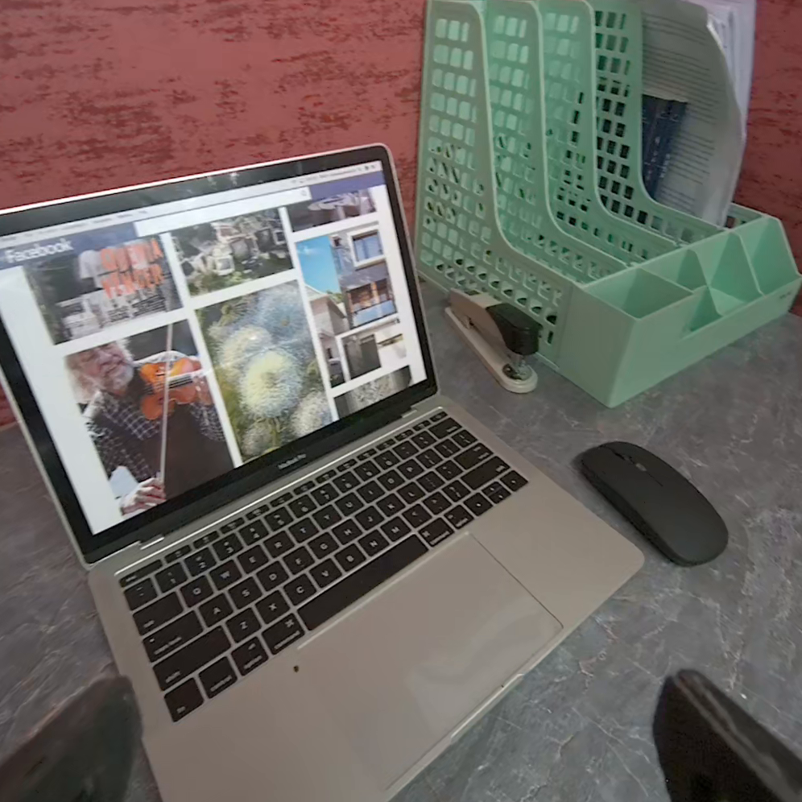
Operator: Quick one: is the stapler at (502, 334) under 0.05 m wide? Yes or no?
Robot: No.
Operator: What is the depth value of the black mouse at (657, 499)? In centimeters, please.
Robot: About 39.5 cm.
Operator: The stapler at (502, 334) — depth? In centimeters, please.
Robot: About 51.3 cm.
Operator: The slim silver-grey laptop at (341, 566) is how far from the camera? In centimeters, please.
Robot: About 35.9 cm.
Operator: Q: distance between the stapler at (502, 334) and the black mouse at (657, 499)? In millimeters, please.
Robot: About 194 mm.
